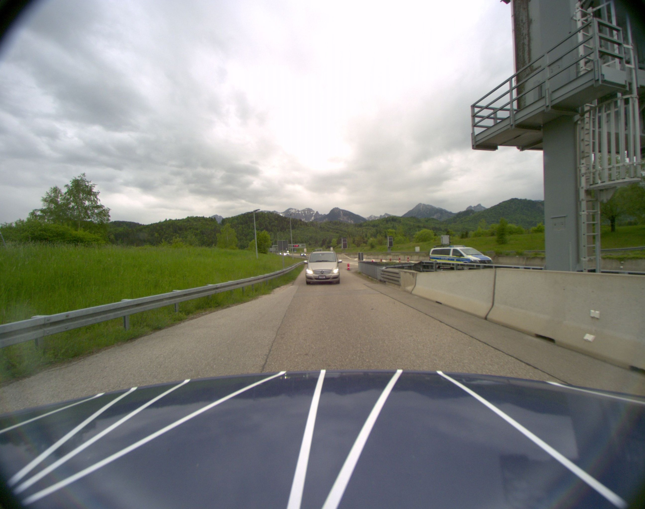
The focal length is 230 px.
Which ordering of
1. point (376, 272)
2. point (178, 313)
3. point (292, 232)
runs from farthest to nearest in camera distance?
point (292, 232), point (376, 272), point (178, 313)

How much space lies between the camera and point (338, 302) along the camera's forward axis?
26.4ft

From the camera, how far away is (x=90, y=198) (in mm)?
30719

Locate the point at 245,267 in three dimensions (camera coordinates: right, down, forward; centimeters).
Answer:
(-582, 74, 1677)

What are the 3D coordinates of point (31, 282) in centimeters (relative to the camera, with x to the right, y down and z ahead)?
(-736, 64, 571)

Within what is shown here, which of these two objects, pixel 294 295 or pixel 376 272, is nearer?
pixel 294 295

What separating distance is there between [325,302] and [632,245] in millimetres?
42259

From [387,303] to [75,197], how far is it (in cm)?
4068

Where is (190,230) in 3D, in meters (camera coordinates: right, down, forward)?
(-21.62, -4.32, 36.70)

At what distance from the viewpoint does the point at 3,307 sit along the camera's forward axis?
494cm

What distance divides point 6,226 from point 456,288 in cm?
2457

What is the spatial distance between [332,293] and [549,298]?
717cm

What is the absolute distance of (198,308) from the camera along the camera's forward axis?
7.06 metres

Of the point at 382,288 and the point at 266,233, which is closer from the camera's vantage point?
the point at 382,288

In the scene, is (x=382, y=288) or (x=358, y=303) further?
(x=382, y=288)

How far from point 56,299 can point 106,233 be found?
37506mm

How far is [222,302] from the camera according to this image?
26.6ft

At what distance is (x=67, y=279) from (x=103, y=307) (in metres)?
1.80

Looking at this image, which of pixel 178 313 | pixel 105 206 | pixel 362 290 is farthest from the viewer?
pixel 105 206

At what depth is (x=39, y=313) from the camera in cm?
481

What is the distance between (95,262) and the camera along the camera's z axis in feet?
29.7

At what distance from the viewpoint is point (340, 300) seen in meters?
8.54

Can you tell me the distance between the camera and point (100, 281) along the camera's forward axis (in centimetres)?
748
